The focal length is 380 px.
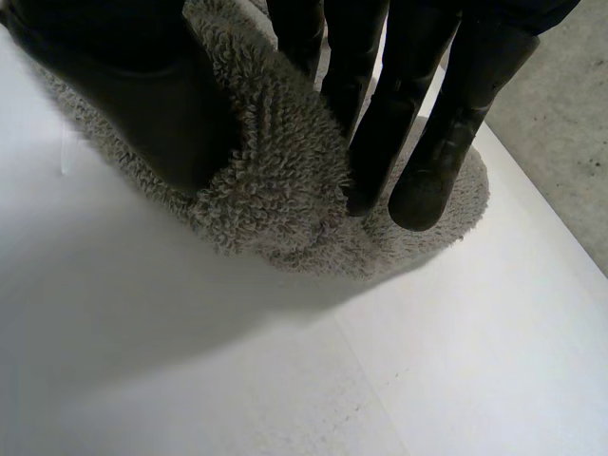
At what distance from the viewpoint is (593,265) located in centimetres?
51.3

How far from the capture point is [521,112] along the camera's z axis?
0.567 metres

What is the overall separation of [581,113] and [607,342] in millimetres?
318

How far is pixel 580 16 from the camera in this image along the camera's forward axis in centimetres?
50.5

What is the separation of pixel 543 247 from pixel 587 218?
0.161 meters

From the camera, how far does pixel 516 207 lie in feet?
1.494

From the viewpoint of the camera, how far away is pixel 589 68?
506mm

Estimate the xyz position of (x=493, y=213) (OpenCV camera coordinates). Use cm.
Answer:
(20.8, -1.3, 40.3)

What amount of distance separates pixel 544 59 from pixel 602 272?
1.036 feet

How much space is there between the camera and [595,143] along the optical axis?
513mm

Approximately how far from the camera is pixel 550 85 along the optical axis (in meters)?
0.537

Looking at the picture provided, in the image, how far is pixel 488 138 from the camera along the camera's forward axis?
0.557 m

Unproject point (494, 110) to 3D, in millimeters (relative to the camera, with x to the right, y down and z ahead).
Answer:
(307, -181, 589)

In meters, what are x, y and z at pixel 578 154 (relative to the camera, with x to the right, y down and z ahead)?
(0.394, -0.100, 0.526)

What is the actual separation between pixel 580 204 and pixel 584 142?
0.290 ft

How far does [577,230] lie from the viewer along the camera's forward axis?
53.9 cm
